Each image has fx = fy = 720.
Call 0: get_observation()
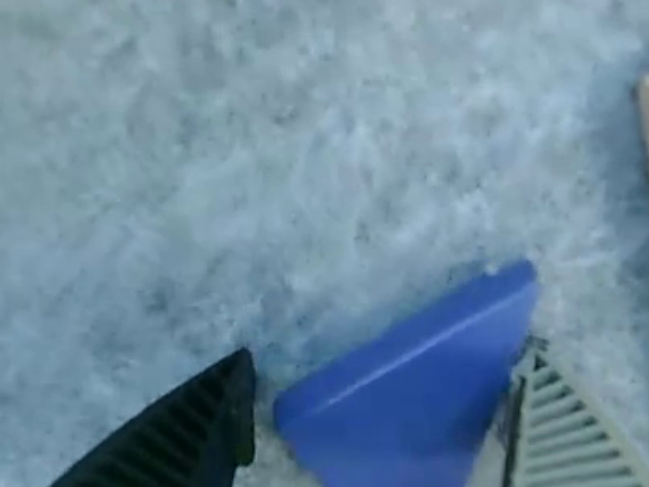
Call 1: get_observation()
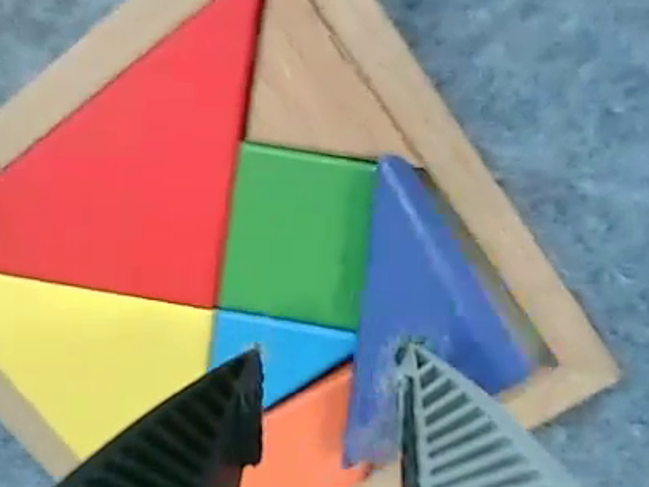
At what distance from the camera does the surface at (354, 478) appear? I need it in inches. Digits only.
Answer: 6.5
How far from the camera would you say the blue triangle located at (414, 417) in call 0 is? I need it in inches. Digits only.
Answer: 4.9
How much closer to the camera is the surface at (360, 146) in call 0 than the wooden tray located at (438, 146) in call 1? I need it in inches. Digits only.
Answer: 1.5
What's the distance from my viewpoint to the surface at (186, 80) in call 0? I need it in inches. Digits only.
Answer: 4.0
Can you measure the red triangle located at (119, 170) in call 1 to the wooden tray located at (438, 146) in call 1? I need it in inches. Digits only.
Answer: 2.6
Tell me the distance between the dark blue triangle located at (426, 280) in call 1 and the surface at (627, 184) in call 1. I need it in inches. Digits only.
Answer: 1.9
